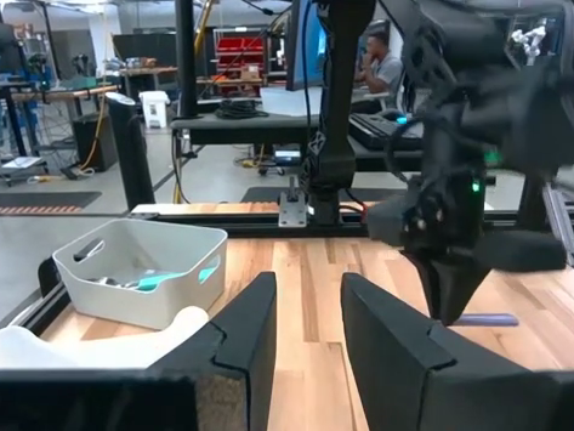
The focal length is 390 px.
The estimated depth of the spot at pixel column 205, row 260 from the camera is 47.0 cm.
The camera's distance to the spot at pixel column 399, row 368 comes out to 6.9 cm.
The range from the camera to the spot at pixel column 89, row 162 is 397.3 cm.
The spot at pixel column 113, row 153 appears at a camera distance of 417.1 cm.
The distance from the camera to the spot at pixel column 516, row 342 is 43.7 cm.
